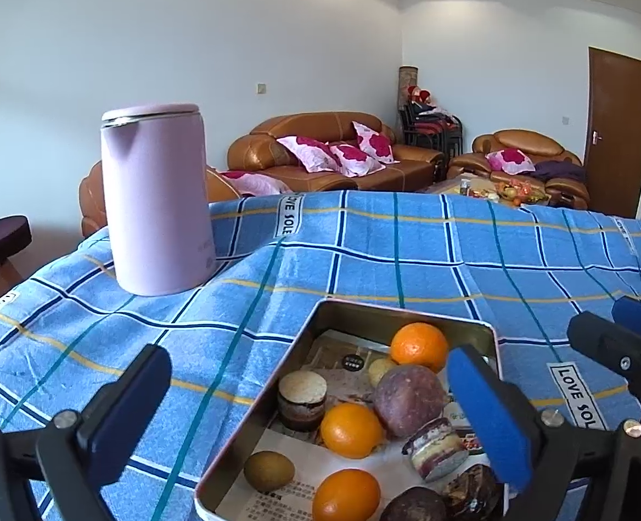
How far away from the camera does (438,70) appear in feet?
12.370

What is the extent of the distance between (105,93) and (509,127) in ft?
13.785

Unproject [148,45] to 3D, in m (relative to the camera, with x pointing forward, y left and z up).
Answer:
(1.713, 1.156, 1.454)

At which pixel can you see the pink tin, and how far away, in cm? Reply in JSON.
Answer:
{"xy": [257, 431], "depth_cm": 19.3}

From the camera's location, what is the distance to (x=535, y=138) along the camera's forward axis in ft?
10.131

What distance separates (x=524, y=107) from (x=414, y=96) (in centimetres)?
144.0

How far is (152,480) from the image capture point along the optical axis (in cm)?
16.1

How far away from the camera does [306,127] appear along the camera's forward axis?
8.888 ft

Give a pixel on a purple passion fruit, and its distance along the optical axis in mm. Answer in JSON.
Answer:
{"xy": [409, 401], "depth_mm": 187}

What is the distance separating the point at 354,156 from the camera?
8.563 feet

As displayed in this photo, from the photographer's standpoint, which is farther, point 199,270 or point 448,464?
point 199,270

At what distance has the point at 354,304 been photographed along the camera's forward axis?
0.278 meters

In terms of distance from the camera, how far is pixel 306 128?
2706 mm

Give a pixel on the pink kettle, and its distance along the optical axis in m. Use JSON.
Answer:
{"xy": [156, 200], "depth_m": 0.326}

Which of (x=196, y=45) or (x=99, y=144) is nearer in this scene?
(x=99, y=144)

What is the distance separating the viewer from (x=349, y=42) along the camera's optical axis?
3.157 meters

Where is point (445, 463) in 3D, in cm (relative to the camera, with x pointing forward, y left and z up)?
(16.0, -7.3, -11.8)

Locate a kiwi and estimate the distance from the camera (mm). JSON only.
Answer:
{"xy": [269, 470], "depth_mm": 160}

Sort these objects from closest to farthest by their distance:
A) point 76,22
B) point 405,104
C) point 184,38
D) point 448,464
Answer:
point 448,464 → point 76,22 → point 184,38 → point 405,104

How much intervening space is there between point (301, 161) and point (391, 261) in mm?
2061

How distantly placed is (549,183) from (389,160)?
1638 mm
